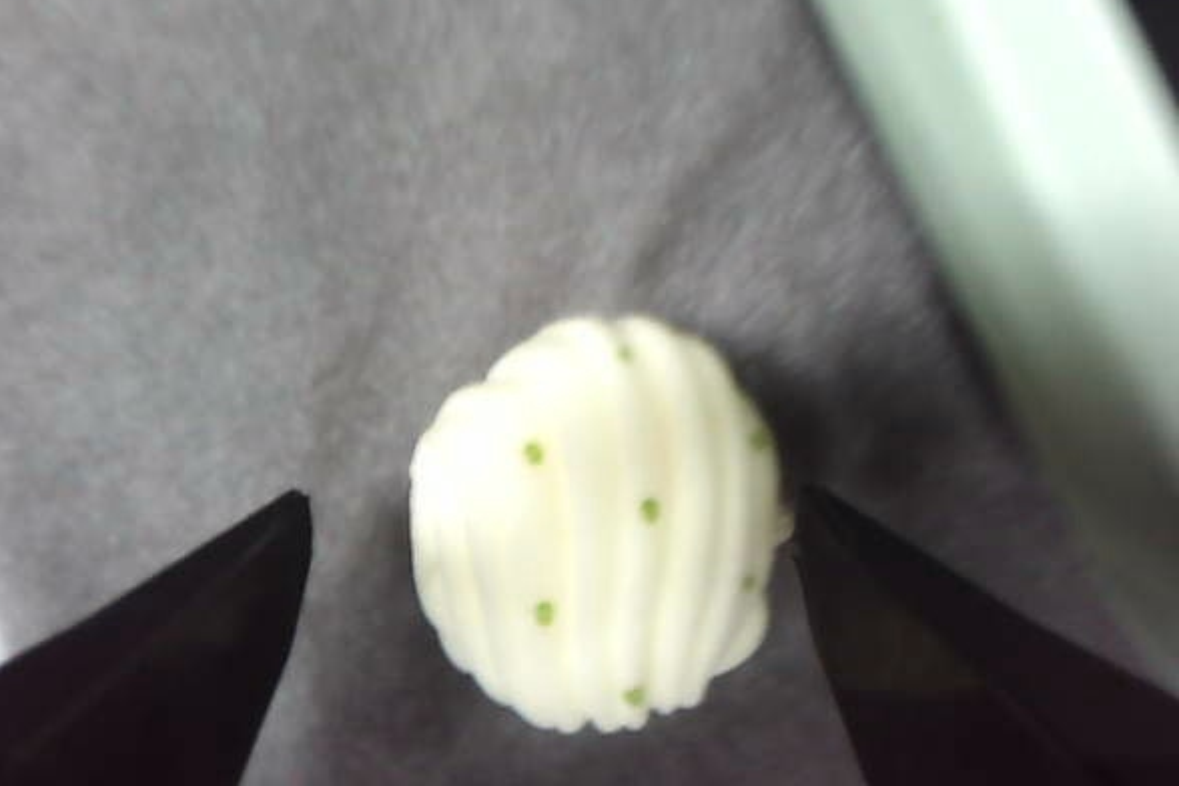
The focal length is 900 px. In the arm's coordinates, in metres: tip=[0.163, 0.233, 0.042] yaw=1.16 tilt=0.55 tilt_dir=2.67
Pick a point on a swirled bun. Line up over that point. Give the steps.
Swirled bun: pixel (594, 516)
Going straight down, the gripper lands at: (560, 519)
Error right in the image: about 0.004 m
Error up in the image: about 0.001 m
Image right, in the arm's axes = (cos(yaw), sin(yaw)) = (cos(1.16), sin(1.16)) = (0.399, 0.917)
Image up, in the arm's axes = (-sin(yaw), cos(yaw)) = (-0.917, 0.399)
Move = error right * image right + error up * image up = 0.004 * (0.399, 0.917) + 0.001 * (-0.917, 0.399) = (0.001, 0.004) m
Goal = tip + move = (0.163, 0.233) + (0.001, 0.004) = (0.164, 0.237) m
Distance to move = sqrt(0.001^2 + 0.004^2) = 0.004 m
Lined up to begin with (within 0.02 m)? 0.004 < 0.02, so yes
